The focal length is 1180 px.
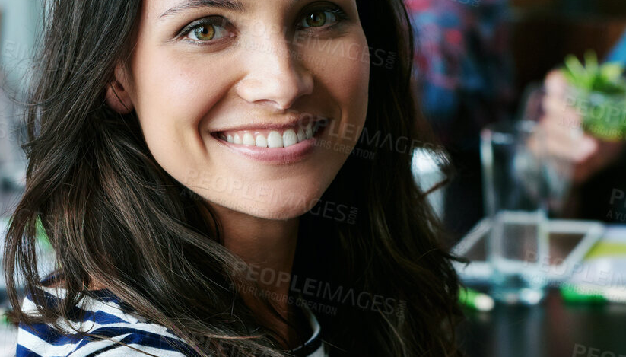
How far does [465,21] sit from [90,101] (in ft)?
6.14

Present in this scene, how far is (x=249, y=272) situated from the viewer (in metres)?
1.03

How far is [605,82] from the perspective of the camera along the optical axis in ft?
7.16

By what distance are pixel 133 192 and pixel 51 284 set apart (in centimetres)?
10

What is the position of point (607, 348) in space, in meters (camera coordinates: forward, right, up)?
(1.49, 0.37, -0.22)

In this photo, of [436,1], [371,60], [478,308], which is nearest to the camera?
[371,60]

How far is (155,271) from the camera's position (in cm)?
92

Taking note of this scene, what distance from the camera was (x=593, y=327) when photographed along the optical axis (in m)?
1.56

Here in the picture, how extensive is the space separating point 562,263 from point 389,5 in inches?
29.2

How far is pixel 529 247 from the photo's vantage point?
172 cm

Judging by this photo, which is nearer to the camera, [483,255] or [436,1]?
[483,255]

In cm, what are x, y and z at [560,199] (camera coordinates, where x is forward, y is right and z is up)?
(197, 42, -3)

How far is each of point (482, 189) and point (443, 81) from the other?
46 centimetres

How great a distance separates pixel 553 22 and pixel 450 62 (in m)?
0.61

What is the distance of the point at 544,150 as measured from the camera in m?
1.81

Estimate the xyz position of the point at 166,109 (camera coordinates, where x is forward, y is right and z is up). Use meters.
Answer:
(0.91, -0.11, 0.05)

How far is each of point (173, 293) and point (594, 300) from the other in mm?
898

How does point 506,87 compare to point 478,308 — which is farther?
point 506,87

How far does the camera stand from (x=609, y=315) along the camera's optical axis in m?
1.60

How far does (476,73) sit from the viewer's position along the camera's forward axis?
275 cm

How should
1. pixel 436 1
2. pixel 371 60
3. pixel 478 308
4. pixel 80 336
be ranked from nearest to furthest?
pixel 80 336 < pixel 371 60 < pixel 478 308 < pixel 436 1

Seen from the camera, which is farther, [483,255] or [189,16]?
[483,255]

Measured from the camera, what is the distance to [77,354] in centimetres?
84
